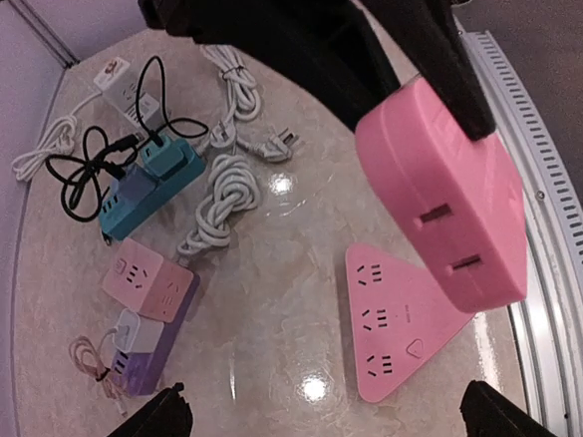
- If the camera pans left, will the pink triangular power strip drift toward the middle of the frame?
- no
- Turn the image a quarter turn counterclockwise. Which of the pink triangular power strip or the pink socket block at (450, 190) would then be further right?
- the pink triangular power strip
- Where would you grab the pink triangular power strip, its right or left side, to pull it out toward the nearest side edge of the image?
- right
